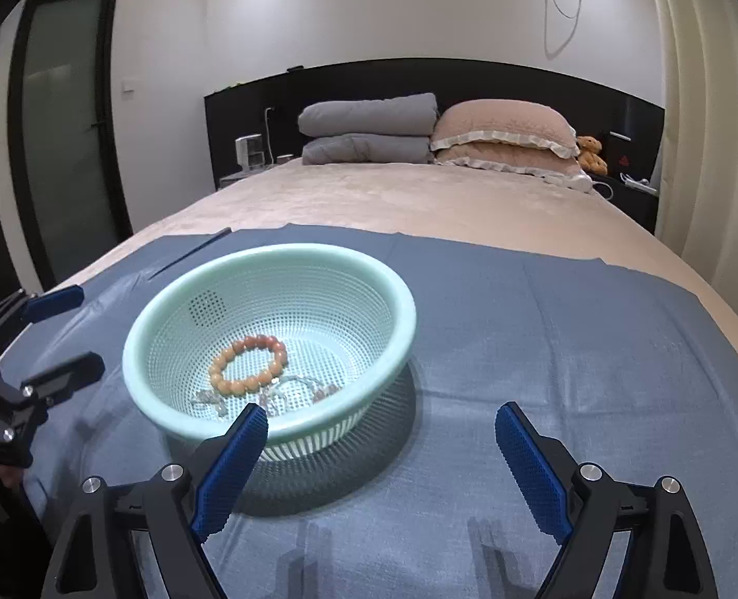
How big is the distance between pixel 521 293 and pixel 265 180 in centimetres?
105.4

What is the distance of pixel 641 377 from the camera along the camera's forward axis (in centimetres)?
21.5

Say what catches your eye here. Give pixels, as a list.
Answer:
- orange bead bracelet (247, 364)

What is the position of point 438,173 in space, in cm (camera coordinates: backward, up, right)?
(-104.2, 44.1, 23.9)

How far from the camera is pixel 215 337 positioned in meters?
0.274

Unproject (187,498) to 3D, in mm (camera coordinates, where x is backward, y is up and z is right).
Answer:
(-57, -47, -45)

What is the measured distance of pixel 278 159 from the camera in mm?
1748

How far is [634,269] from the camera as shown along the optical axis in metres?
0.417

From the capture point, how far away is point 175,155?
171.9 centimetres

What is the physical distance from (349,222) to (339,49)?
5.287 ft

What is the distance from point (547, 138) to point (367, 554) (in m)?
1.443

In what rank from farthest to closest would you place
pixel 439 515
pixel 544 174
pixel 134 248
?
pixel 544 174 > pixel 134 248 > pixel 439 515

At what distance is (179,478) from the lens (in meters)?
0.061

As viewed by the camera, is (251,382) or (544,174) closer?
(251,382)

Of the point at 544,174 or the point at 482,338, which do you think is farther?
the point at 544,174

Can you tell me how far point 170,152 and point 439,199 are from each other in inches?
75.51

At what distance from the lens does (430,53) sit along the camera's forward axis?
1345 mm

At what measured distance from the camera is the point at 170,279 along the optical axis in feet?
1.415
